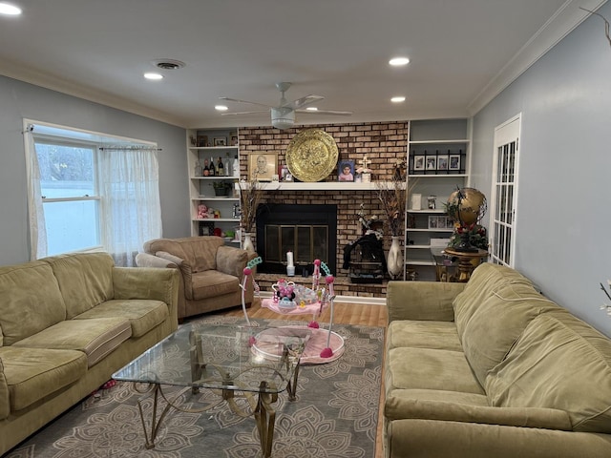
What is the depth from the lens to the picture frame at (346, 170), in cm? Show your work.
Edges: (346, 159), (346, 181)
True span parallel to the image plane: about 30.5 cm
Span in pixels = 181 - 159 = 22 px
Focal length: about 390 px
Depth = focal length * true span / span in pixels = 390 * 30.5 / 22 = 540.7 cm
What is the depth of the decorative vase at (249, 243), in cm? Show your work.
Edges: (244, 233), (251, 252)
True span parallel to the image plane: about 28.9 cm
Span in pixels = sqrt((251 - 244)^2 + (252 - 233)^2) = 20 px
Depth = focal length * true span / span in pixels = 390 * 28.9 / 20 = 563.5 cm
